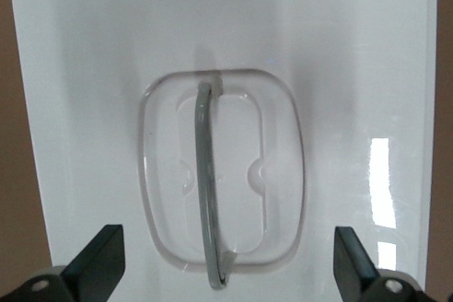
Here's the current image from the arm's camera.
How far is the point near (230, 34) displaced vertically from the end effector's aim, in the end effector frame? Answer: Shift 3.9 inches up to line up.
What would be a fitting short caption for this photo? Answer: Grey handle on white surface
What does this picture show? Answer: A glossy white surface with a rounded recessed panel and a long grey handle across it, seen between two black gripper jaws against a brown background.
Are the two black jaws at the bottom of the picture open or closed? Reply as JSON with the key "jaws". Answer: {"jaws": "open"}
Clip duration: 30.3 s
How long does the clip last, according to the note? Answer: 30.3 s
